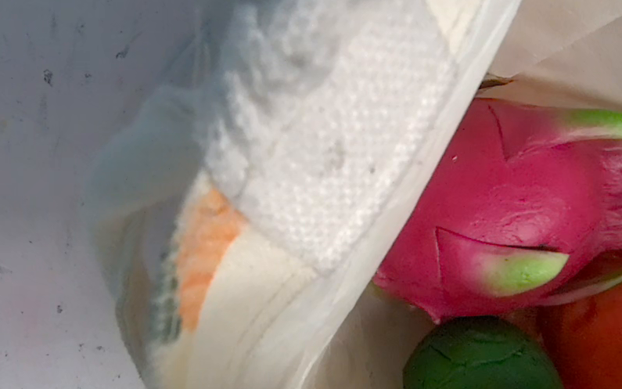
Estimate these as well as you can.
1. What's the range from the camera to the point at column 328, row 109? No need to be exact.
3 in
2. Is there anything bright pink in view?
Yes, there's a bright pink dragon fruit on the right.
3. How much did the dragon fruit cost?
The photo can't tell me that.
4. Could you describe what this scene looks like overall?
A blurry white item with a woven-looking texture and an orange patch fills much of the middle, with something pale and see-through around it. To the right are a pink fruit with green-tipped scales, a dark green rounded object and part of something orange-red. The left side is a plain greyish surface with small dark specks.
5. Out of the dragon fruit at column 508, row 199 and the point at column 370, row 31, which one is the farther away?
the dragon fruit at column 508, row 199
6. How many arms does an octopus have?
An octopus has eight arms.
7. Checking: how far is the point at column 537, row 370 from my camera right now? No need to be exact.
8 in
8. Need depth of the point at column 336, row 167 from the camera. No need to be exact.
3 in
